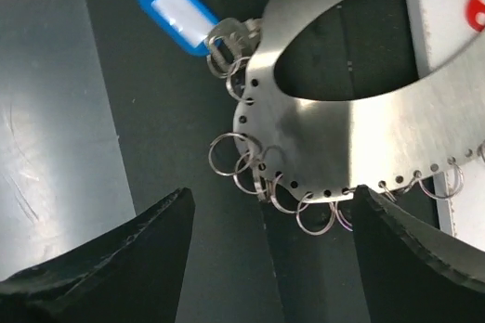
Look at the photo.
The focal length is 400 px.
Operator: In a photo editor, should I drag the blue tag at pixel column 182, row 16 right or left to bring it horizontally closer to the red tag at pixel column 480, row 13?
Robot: Right.
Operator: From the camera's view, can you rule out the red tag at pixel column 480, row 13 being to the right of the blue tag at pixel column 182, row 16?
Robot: No.
